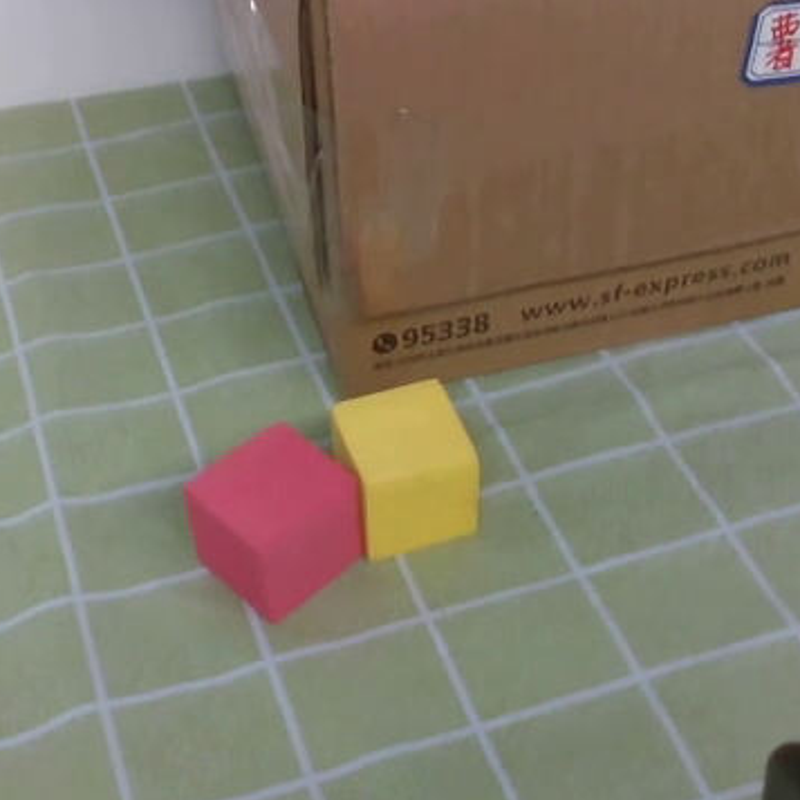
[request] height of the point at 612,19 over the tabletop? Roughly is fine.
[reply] 0.14 m.
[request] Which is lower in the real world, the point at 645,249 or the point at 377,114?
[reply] The point at 645,249.
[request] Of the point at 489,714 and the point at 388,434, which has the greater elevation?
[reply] The point at 388,434.
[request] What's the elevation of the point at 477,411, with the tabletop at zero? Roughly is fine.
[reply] 0.00 m.
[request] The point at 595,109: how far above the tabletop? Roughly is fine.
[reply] 0.11 m.
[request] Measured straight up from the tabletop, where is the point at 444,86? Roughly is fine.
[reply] 0.12 m.
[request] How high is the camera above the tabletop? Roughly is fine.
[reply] 0.32 m.
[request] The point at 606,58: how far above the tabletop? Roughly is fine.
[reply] 0.12 m.
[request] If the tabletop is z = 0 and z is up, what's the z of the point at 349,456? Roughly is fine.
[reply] 0.03 m.
